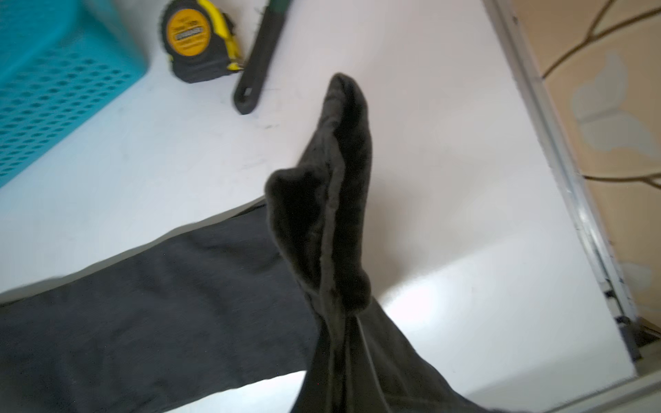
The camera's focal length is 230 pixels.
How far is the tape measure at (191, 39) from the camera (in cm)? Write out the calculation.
Real size ≈ 6.9 cm
Opposite edges: (164, 46), (233, 29)
Size in the image = √((233 - 164)² + (46 - 29)²) = 71 px
Distance = focal length × real size / size in the image = 230 × 6.9 / 71 = 22.4 cm
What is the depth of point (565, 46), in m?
0.239
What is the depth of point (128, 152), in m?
0.263
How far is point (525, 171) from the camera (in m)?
0.247
